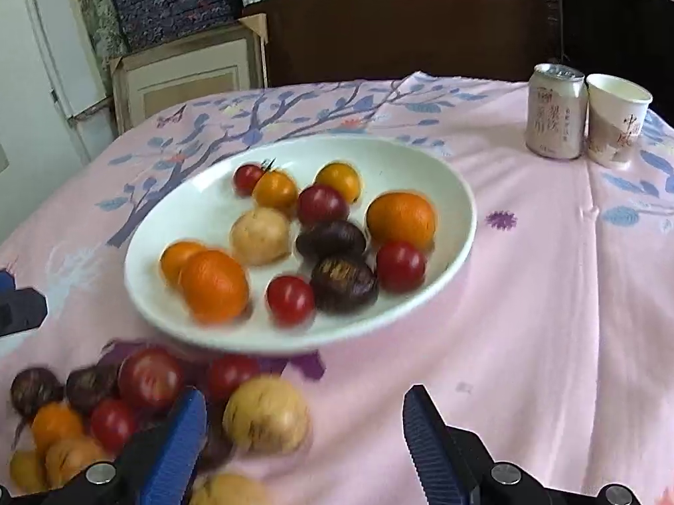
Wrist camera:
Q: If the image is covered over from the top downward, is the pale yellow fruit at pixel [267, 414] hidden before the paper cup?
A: No
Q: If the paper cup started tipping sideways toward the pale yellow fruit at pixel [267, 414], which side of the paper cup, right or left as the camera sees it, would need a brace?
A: Left
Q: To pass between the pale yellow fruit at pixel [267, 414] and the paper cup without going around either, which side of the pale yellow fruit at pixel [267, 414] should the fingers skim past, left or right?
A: Right
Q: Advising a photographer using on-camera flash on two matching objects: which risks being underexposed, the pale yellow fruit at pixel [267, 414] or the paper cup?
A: The paper cup
